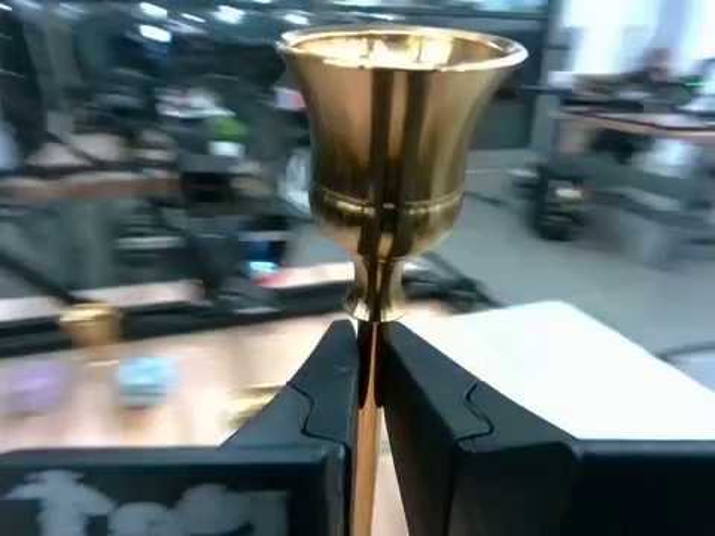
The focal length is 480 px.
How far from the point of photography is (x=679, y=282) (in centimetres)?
294.1

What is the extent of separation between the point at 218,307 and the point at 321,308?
15.6cm

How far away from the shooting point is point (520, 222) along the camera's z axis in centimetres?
393.9

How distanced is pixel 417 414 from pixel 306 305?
678mm

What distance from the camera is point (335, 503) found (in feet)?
0.12

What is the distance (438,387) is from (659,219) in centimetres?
385.7

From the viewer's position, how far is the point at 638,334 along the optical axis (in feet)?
7.80

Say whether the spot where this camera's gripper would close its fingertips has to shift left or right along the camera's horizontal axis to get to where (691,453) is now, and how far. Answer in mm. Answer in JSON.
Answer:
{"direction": "right", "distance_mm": 20}

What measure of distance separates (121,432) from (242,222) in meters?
0.26

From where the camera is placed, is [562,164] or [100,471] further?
[562,164]

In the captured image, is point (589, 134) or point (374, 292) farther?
point (589, 134)

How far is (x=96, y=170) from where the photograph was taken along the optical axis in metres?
1.57

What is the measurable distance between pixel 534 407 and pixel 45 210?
72.18 inches

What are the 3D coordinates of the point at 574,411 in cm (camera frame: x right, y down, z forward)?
(15.9, 10.6, 36.5)

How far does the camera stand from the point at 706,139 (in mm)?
2841

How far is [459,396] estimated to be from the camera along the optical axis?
72 millimetres

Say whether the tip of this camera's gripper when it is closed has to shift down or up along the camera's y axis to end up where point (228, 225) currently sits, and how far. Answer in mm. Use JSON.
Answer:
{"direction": "up", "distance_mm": 63}

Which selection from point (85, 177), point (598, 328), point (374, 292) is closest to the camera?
point (374, 292)

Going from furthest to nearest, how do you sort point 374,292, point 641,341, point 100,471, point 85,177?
point 641,341 → point 85,177 → point 374,292 → point 100,471

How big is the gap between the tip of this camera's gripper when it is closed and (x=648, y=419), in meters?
0.34

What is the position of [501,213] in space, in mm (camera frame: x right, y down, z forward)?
(1203, -459, 4140)

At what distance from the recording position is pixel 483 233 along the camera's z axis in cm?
370.0

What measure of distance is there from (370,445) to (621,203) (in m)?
3.92

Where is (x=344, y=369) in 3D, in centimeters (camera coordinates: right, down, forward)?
(-0.2, 1.7, 8.0)

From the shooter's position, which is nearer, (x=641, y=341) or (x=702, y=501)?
(x=702, y=501)

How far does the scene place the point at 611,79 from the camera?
374.2 centimetres

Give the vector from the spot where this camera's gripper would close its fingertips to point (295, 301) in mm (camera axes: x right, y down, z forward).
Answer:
(-102, 34, 647)
